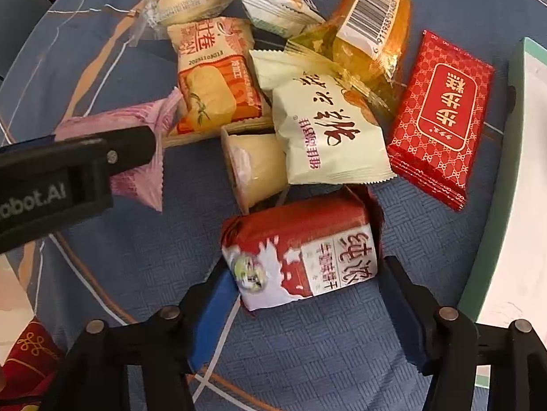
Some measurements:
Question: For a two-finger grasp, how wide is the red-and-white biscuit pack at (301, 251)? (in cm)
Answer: 4.1 cm

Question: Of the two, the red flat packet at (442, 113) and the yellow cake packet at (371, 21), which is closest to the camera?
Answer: The yellow cake packet

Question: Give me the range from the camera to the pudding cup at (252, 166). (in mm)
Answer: 119 mm

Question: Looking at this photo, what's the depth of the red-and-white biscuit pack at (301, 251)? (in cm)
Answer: 10.5 cm

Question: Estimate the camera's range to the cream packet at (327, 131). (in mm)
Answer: 116 mm

